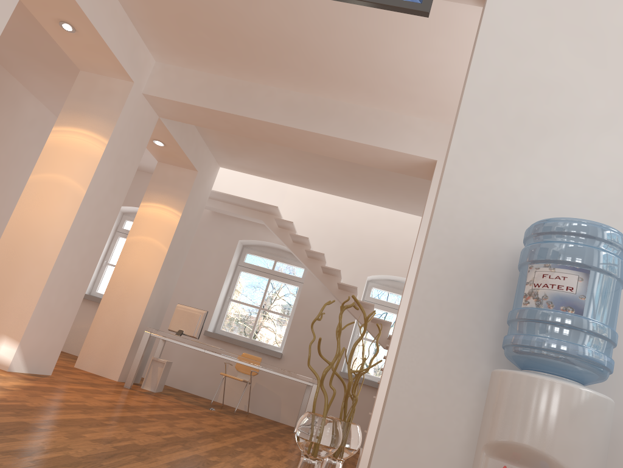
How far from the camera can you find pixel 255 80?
5563 mm

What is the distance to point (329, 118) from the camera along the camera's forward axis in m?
5.42

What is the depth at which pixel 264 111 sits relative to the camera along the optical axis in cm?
551

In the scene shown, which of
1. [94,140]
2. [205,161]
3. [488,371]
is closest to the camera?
[488,371]

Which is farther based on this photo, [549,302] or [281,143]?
[281,143]

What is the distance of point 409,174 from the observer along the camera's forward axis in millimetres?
5663

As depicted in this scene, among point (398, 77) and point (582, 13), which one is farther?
point (398, 77)

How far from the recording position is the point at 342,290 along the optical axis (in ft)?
26.9

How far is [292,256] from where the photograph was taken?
31.2 feet

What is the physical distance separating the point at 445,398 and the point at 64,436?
6.91 ft

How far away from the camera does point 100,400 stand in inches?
188

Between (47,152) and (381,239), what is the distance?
5.40 metres

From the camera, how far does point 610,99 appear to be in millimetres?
2550

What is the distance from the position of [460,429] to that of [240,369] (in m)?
6.37

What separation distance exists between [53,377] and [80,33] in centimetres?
328

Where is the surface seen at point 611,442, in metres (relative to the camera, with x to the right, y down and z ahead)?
(1.18, 0.81, 2.12)

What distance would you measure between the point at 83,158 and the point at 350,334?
16.4 feet

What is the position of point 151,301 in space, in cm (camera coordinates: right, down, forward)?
(-215, 91, 723)

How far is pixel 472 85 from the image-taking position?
2.64 metres

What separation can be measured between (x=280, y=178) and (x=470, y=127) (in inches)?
224

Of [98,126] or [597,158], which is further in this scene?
[98,126]

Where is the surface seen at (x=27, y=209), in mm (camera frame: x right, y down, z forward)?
(-2741, -232, 5200)

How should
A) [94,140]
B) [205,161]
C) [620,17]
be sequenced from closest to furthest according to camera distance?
[620,17]
[94,140]
[205,161]
